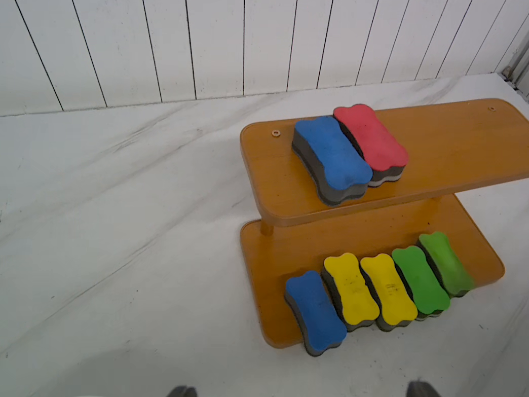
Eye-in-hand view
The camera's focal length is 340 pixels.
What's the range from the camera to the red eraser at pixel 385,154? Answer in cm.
Somewhere near 25.9 cm.

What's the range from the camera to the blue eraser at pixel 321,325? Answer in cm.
Depth: 30.7 cm.

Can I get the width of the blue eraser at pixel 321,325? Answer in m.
Maybe 0.036 m.

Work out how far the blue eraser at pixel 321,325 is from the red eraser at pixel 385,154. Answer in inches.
Around 6.0 in, point to point.

